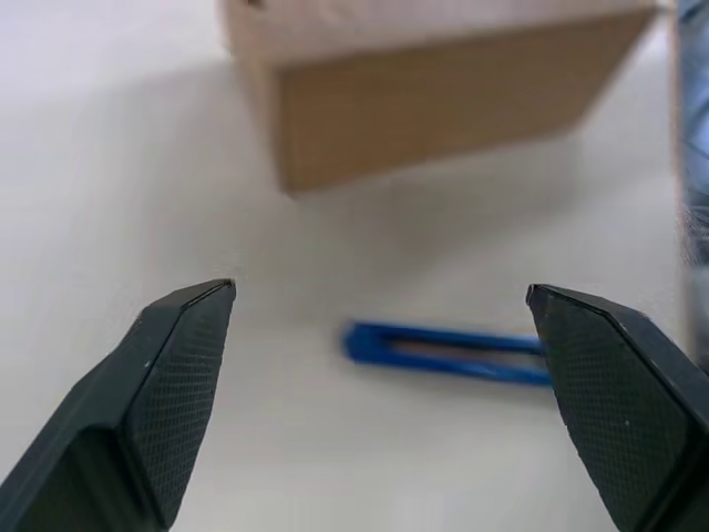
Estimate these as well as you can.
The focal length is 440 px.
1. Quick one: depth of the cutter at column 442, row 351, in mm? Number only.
142
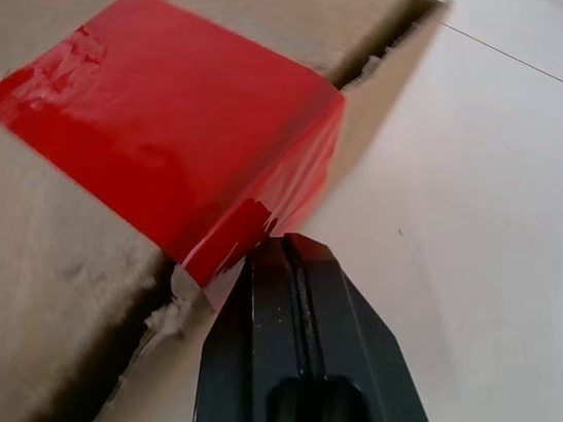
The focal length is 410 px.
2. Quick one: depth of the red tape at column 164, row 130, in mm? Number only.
74
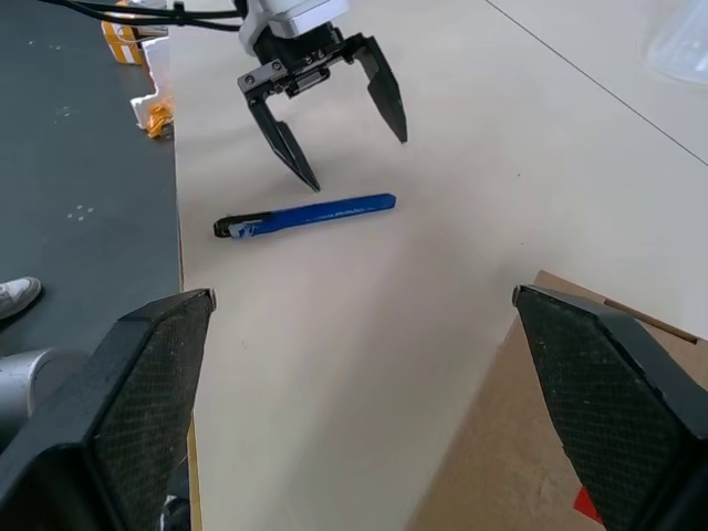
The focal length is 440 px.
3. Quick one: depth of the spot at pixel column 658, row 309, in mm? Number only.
237
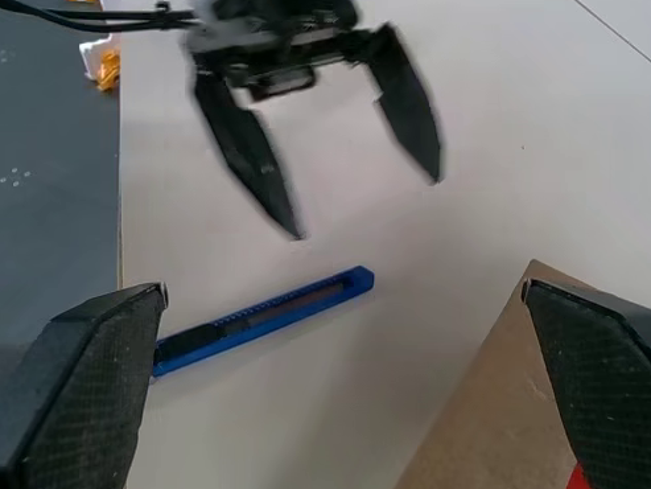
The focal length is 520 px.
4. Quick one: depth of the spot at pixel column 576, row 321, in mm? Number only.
84
